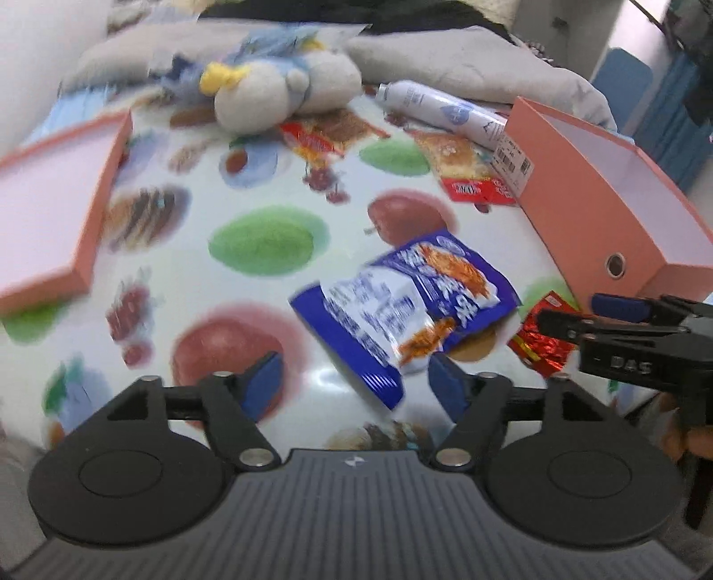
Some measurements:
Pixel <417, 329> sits 231 mm from the camera.
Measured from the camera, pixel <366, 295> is 239 mm away.
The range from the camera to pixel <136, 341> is 204 mm.
